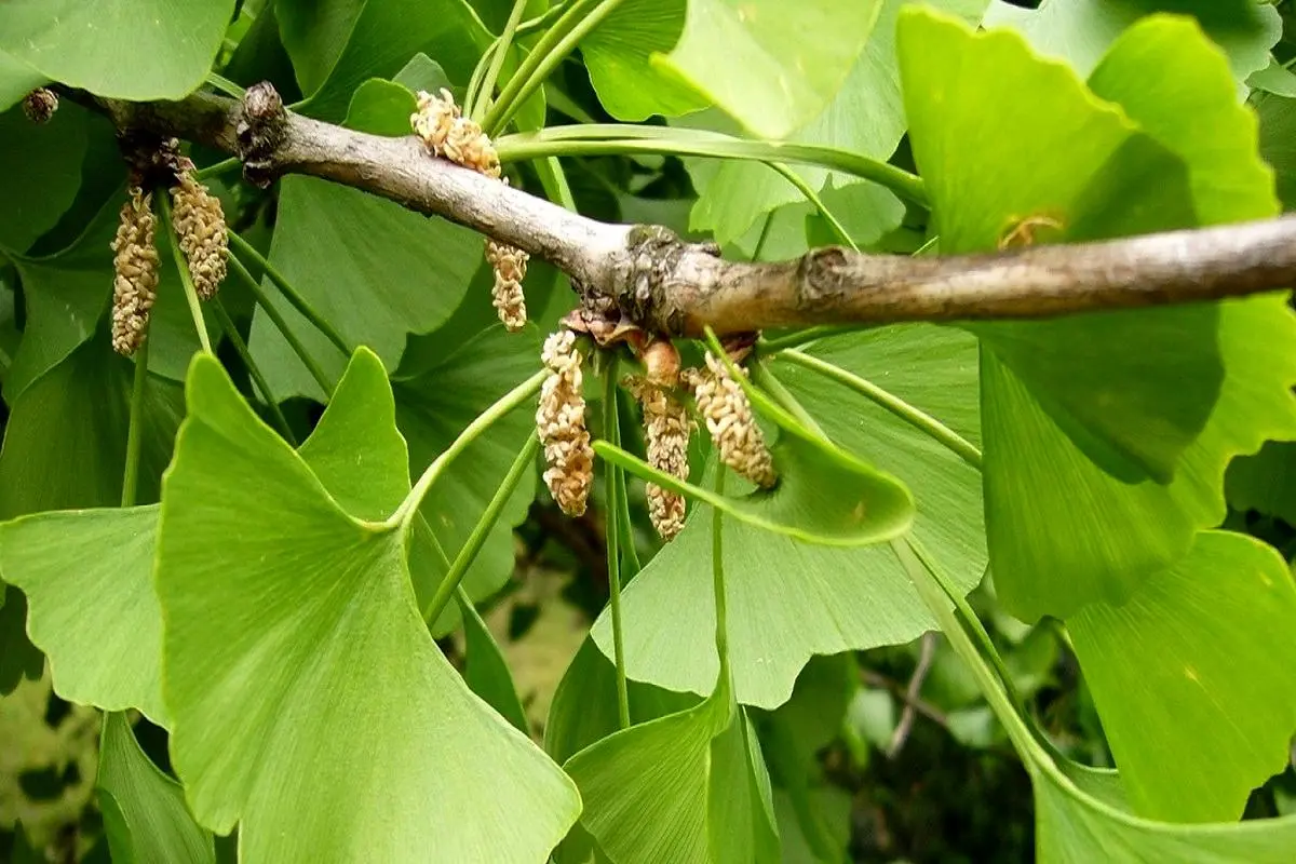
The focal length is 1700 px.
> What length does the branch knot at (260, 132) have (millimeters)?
around 13 mm
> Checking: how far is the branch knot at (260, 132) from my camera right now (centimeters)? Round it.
Roughly 22 cm from the viewpoint.
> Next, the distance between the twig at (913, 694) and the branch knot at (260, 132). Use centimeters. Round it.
That's roughly 33 cm.
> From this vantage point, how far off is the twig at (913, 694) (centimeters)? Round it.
51 cm.
